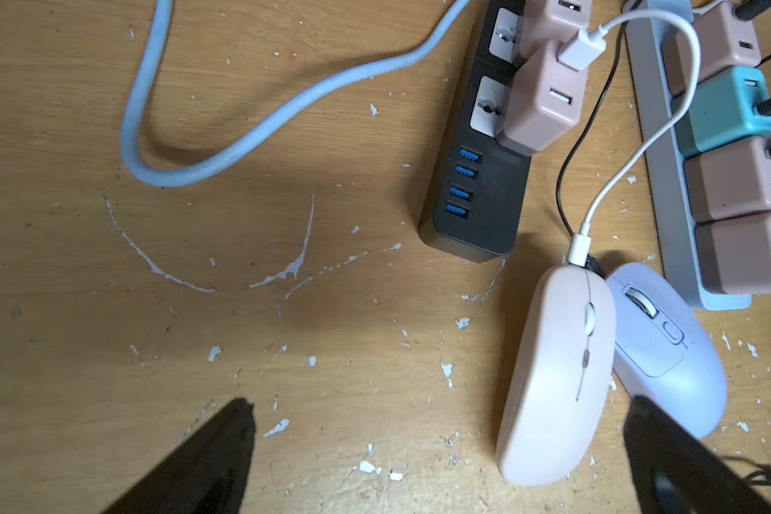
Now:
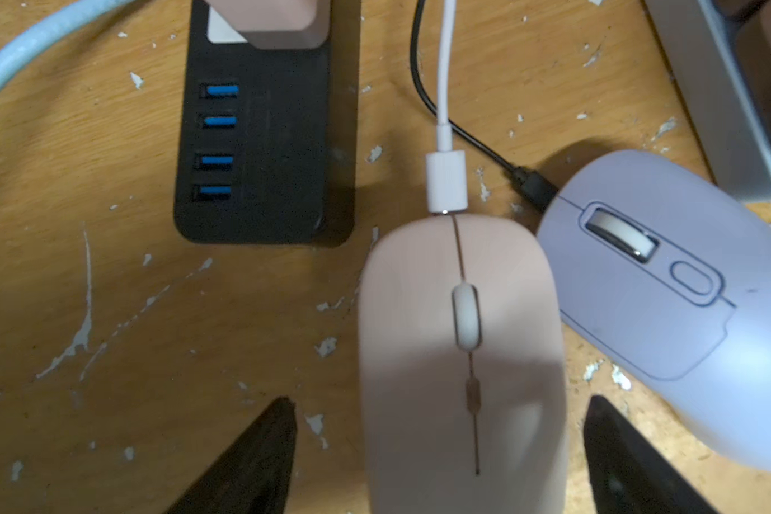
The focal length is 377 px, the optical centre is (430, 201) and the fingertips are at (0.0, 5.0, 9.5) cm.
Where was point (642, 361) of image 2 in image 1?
[642, 364]
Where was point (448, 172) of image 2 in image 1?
[582, 246]
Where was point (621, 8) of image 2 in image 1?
[641, 190]
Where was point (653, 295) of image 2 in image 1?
[653, 334]
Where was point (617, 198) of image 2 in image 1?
[640, 285]
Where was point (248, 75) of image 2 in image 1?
[488, 154]
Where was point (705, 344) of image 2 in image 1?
[673, 362]
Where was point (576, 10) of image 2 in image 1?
[621, 181]
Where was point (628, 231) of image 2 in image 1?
[647, 302]
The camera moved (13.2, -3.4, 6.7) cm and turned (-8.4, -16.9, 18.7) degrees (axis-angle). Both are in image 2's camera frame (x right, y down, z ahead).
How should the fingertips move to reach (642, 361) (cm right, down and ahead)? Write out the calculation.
Same point in image 1: (642, 364)
Lens distortion: small
With the camera's turn undone = (642, 364) rotated by (8.4, 16.9, -18.7) degrees = (854, 225)
Disparity in x = 854 - 642 = 212 px
Pixels from centre = 854 - 430 = 424 px
Depth = (focal length × move right - pixels from centre × move ahead) / disparity = (377 × 13.2 - 424 × 6.7) / 212 = (4976.4 - 2840.8) / 212 = 2135.6 / 212 = 10.1 cm
Right of the camera ≈ 5.7 cm
Down from the camera ≈ 4.0 cm
From the fingertips = (right, down, depth) - fingertips = (5.7, 4.0, 10.1) - (0.0, 5.0, 9.5) = (5.7, -1.0, 0.6) cm
If I closed now, would that point be between the fingertips? no
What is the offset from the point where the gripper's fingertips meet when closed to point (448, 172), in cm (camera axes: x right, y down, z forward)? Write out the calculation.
Same point in image 1: (582, 246)
Lens distortion: small
With the camera's turn undone = (582, 246) rotated by (8.4, 16.9, -18.7) degrees = (731, 113)
Disparity in x = 731 - 448 = 283 px
Pixels from centre = 731 - 430 = 301 px
Depth = (focal length × move right - pixels from centre × move ahead) / disparity = (377 × 13.2 - 301 × 6.7) / 283 = (4976.4 - 2016.7) / 283 = 2959.7 / 283 = 10.5 cm
Right of the camera = (x - centre x) × depth / focal length = (448 - 430) × 10.5 / 377 = 0.5 cm
Down from the camera = (y - centre y) × depth / focal length = (172 - 201) × 10.5 / 377 = -0.8 cm
From the fingertips = (right, down, depth) - fingertips = (0.5, -0.8, 10.5) - (0.0, 5.0, 9.5) = (0.5, -5.8, 1.0) cm
If I closed now, would that point be between the fingertips? no
